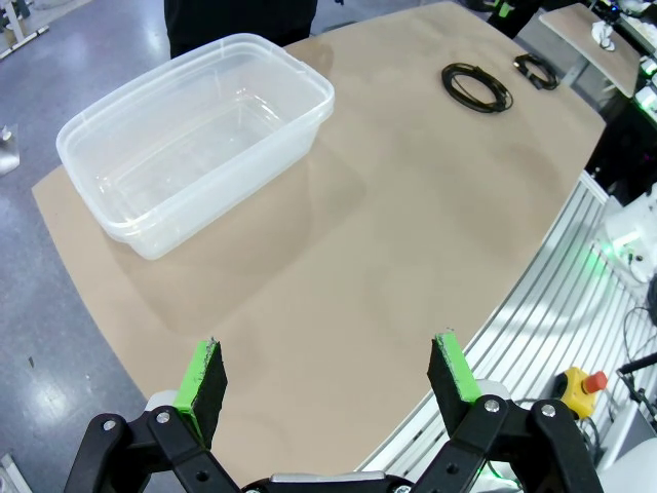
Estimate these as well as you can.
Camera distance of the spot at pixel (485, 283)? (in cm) 50.1 cm
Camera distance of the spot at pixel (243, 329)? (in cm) 42.0 cm
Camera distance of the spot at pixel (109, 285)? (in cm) 41.1 cm
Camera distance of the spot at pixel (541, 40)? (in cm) 253.3 cm
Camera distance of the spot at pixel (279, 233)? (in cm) 48.1 cm
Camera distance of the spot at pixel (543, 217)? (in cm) 58.1 cm
